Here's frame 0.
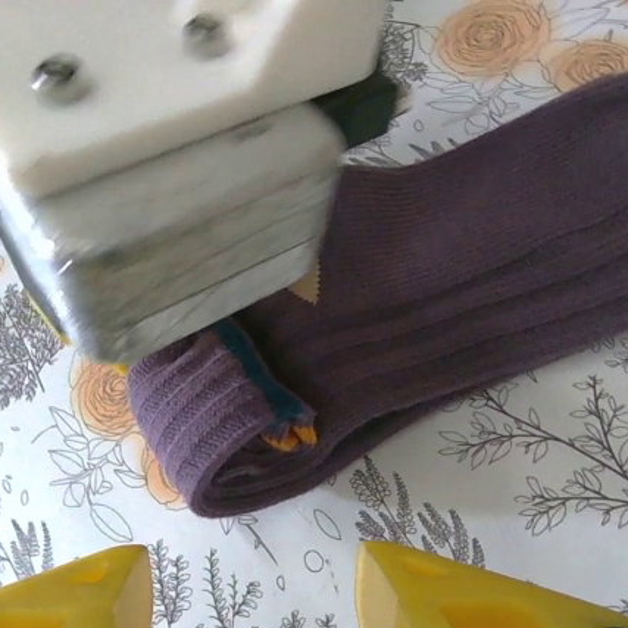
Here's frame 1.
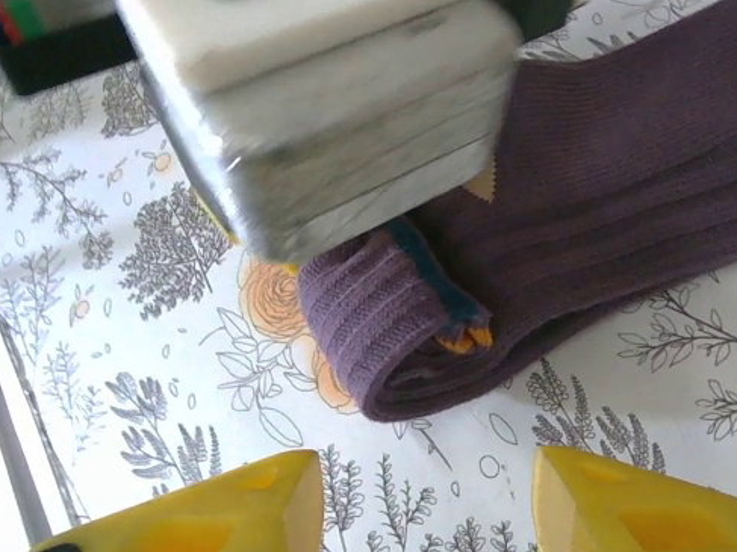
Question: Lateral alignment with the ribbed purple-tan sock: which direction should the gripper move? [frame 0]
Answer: right

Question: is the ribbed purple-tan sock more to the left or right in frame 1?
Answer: right

